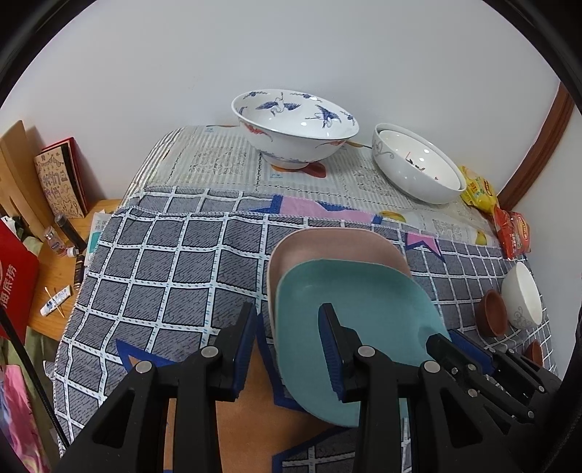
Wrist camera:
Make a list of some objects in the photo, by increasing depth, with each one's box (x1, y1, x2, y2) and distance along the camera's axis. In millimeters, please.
- pink plate: [267, 227, 411, 337], 201 mm
- white bowl with birds: [231, 89, 359, 170], 342 mm
- small white bowl: [372, 123, 466, 204], 385 mm

